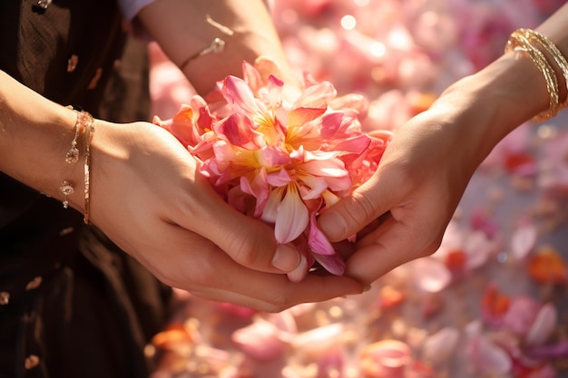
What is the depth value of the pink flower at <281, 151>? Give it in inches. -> 21.1 in.
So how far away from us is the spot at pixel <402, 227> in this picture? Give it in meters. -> 0.607 m.
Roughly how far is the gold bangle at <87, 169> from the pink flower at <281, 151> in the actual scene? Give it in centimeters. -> 10.6 cm.
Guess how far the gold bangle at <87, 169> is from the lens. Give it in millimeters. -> 569 mm.
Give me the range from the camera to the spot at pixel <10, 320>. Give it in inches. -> 26.3 in.
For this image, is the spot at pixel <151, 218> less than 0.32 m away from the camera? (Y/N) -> N.
